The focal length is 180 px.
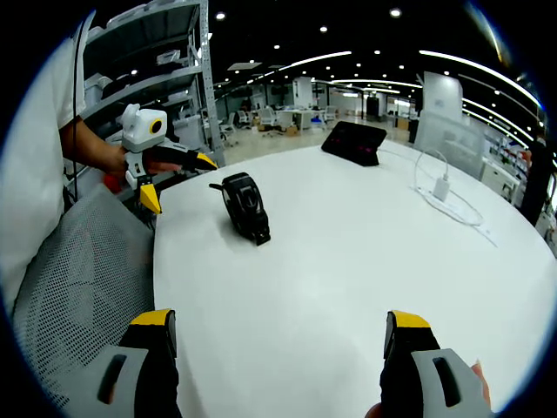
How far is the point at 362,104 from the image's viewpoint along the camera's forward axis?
460.4 cm

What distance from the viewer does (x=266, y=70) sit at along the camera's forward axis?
4.406m

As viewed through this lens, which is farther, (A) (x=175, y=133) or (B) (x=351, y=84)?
(B) (x=351, y=84)

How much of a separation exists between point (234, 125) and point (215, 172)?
17.355 ft

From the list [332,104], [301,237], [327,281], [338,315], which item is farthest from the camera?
[332,104]

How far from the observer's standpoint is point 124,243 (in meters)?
0.225

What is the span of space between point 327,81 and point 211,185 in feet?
20.818

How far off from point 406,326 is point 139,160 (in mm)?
362

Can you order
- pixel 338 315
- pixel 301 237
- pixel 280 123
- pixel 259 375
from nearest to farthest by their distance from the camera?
pixel 259 375
pixel 338 315
pixel 301 237
pixel 280 123

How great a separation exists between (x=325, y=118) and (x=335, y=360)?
5453mm

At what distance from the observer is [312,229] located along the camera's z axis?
11.15 inches

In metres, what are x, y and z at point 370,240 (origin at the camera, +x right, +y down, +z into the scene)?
(0.133, 0.029, 0.252)

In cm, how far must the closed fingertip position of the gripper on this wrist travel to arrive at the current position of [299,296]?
7.3

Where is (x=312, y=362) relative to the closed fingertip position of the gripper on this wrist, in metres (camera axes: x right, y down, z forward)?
(0.025, 0.068, 0.005)

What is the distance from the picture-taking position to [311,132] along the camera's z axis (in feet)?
13.291

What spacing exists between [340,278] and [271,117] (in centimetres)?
517.7

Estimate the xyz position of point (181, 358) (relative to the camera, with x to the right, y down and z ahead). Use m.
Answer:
(-0.103, 0.141, 0.130)

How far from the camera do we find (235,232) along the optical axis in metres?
0.291

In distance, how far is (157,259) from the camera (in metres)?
0.251

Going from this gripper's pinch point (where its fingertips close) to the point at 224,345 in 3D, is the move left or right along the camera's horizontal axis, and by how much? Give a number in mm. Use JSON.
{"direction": "left", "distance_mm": 60}

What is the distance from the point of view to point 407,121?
12.732 ft

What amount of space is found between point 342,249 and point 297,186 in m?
0.202

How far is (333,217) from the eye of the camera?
304 millimetres

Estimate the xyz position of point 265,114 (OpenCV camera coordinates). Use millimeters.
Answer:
(-425, -2981, 4508)

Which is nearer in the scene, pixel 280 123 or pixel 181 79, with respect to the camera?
pixel 181 79

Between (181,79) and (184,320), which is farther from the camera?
(181,79)

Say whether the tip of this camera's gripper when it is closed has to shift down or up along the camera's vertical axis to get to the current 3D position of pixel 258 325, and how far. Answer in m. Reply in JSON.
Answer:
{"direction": "down", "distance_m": 0.045}
